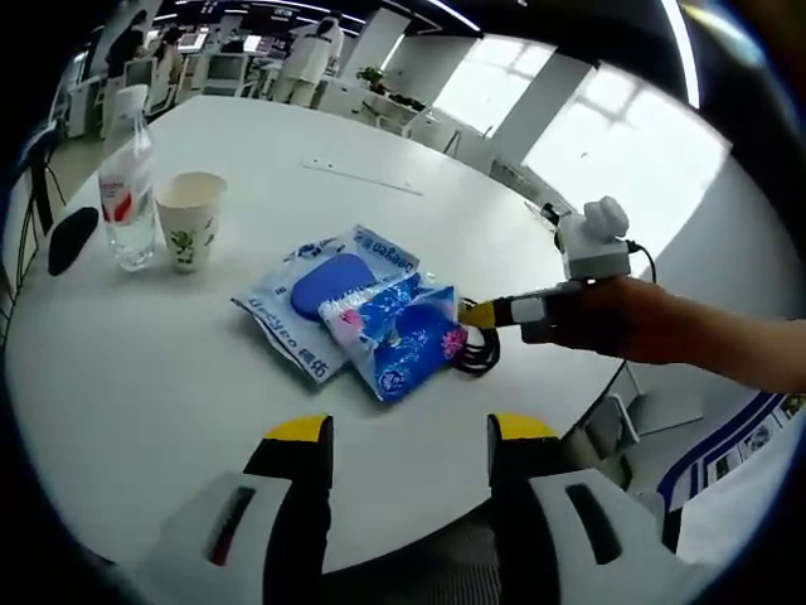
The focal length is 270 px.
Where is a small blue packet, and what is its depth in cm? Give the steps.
Location: (398, 330)
Endpoints: (375, 287), (435, 371)
Apparent size = sqrt((435 - 375)^2 + (371 - 287)^2) = 103 px
Physical size: about 10.0 cm
Depth = focal length * physical size / apparent size = 270 * 10.0 / 103 = 26.2 cm
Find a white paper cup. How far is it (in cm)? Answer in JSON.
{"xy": [199, 189], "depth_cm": 17.2}
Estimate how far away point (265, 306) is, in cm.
19.9
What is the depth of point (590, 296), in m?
0.189
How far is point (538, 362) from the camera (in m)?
0.377
